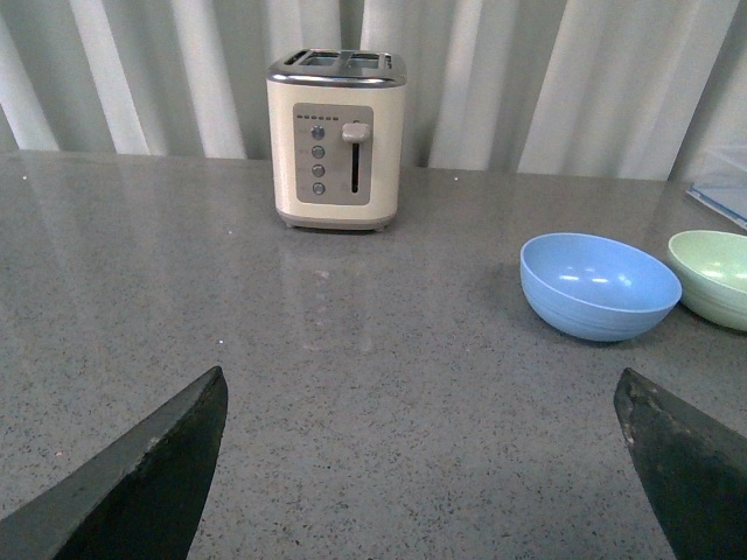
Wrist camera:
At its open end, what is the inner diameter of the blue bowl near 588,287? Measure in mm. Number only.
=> 127
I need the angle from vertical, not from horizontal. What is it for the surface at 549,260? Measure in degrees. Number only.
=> 25
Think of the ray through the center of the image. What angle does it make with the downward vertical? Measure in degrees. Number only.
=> 59
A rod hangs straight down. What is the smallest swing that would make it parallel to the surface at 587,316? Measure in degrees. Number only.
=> 16
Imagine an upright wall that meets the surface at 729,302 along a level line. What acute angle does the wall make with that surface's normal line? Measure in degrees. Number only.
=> 72
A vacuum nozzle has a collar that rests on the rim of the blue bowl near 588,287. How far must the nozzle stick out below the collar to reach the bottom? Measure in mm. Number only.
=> 44
